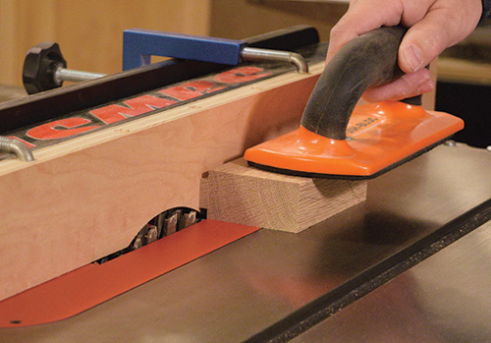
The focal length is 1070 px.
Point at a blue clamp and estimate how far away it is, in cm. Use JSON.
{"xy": [177, 47], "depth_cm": 95.7}
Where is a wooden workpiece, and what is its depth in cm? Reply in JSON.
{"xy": [274, 198], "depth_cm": 79.5}
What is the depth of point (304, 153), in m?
0.80
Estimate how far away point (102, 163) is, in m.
0.73
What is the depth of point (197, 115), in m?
0.80
